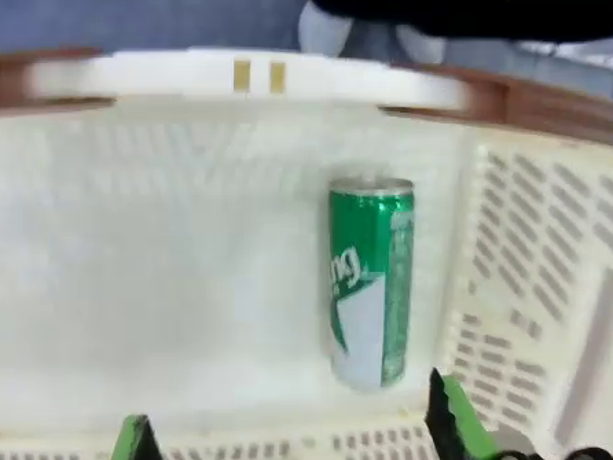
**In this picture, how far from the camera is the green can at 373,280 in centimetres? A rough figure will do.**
29

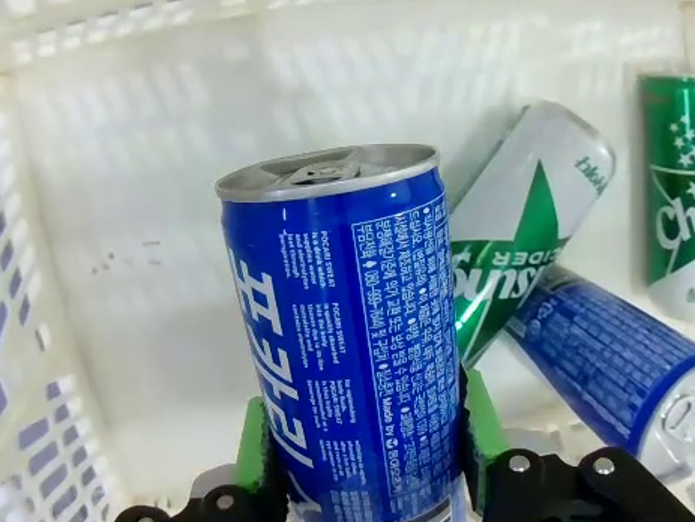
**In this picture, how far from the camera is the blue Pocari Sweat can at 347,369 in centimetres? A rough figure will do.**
11

